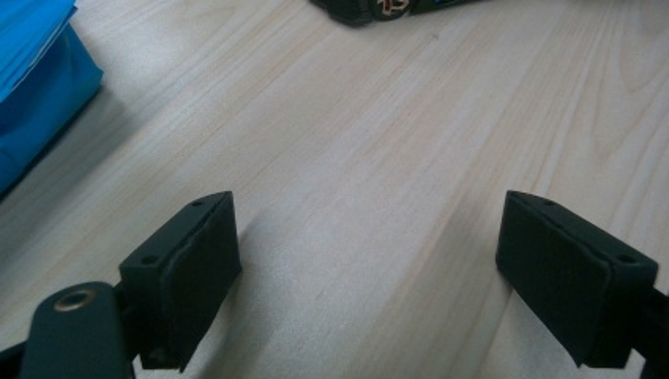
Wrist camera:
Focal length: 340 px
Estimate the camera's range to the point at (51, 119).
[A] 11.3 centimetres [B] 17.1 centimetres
A

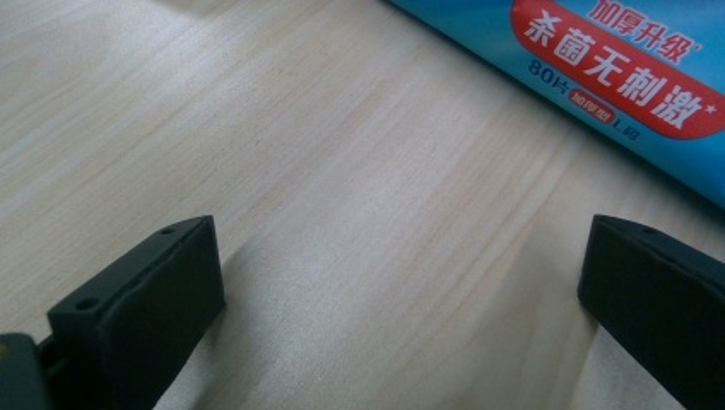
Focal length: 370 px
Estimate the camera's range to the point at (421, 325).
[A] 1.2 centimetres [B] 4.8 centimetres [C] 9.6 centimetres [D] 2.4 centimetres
C

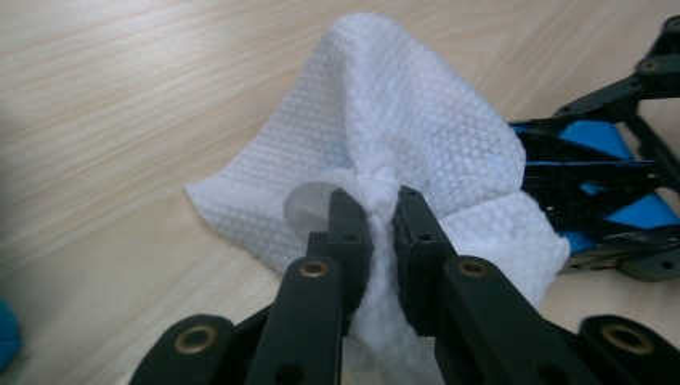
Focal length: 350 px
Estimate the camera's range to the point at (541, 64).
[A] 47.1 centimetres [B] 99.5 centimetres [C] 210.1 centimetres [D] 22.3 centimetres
D

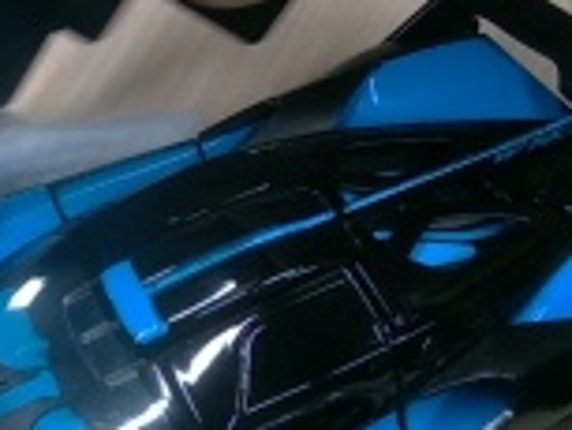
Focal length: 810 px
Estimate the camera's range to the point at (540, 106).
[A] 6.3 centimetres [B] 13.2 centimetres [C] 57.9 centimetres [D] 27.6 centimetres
B

